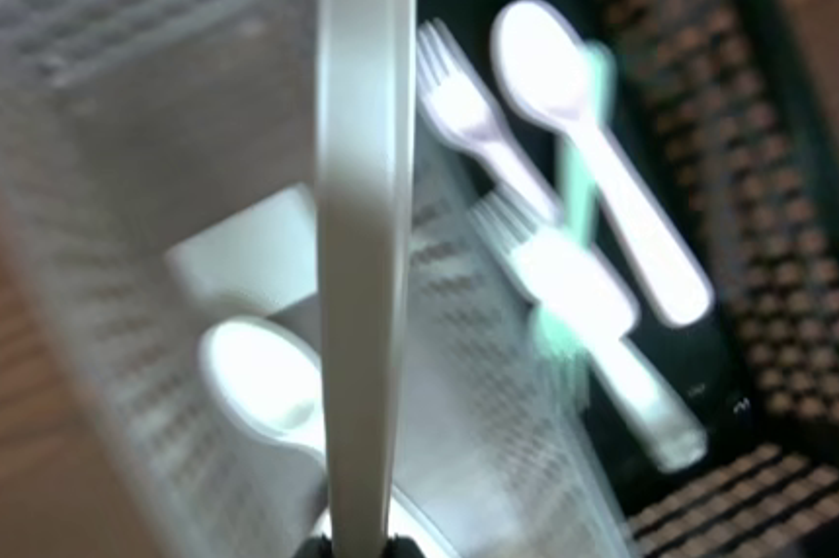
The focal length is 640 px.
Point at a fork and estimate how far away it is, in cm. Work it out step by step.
Pixel: (555, 272)
Edges: (495, 192), (701, 456)
Apparent span = sqrt((701 - 495)^2 + (456 - 192)^2) = 335 px
Real span ≈ 15.4 cm
Depth = focal length * real span / apparent span = 640 * 15.4 / 335 = 29.4 cm
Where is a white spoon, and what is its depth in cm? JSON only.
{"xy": [537, 49], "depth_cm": 25.3}
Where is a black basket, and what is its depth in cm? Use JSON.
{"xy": [771, 529], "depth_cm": 23.8}
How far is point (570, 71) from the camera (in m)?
0.256
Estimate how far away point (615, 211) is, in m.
0.271
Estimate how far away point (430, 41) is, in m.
0.261
